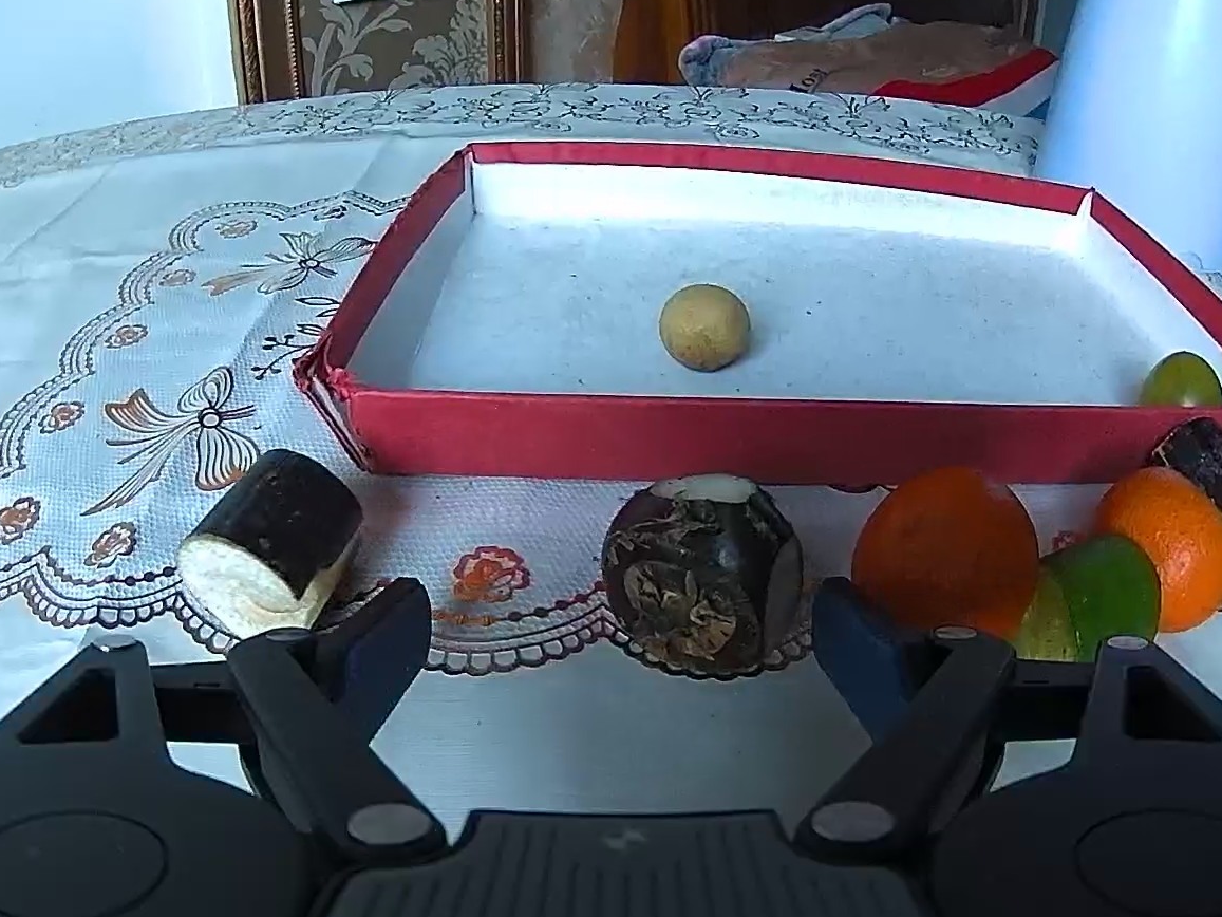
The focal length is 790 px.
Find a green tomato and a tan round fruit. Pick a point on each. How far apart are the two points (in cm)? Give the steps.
Green tomato: at (1185, 382), depth ≈ 21.2 cm
Tan round fruit: at (703, 321), depth ≈ 24.4 cm
Offset across the image ≈ 16.1 cm
Depth offset = 24.4 − 21.2 = 3.2 cm
Total distance = √(offset across the image² + depth offset²) = √(16.1² + 3.2²) = 16.4 cm
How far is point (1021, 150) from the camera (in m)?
0.531
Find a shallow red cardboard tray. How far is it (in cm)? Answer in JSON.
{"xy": [405, 430], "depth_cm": 19.5}
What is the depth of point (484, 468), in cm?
20.6
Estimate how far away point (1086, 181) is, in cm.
39.6
